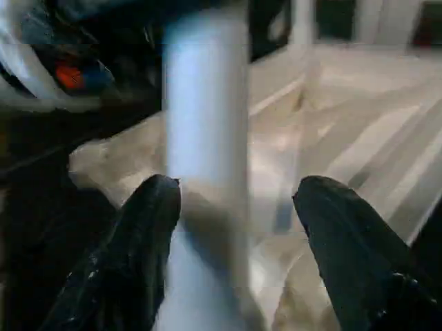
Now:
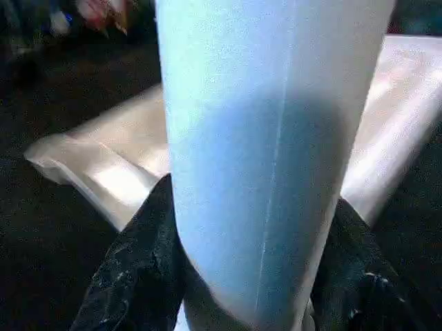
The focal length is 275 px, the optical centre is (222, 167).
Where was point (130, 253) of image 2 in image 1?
on the gripper
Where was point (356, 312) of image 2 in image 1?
on the gripper
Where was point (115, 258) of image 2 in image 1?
on the gripper
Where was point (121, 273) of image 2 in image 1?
on the gripper
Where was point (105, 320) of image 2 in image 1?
on the gripper
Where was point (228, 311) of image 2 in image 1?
out of view
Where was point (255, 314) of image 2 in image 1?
out of view
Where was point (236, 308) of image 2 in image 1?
out of view
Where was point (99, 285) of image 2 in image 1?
on the gripper
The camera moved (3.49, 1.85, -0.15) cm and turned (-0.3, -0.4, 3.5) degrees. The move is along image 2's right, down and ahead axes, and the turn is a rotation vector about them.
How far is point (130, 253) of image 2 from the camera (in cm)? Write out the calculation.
Same point in image 1: it moves with the camera, so can't triangulate
Depth by eye ≈ 6.6 cm
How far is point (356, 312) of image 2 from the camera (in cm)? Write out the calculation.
Same point in image 1: it moves with the camera, so can't triangulate
Depth by eye ≈ 6.6 cm
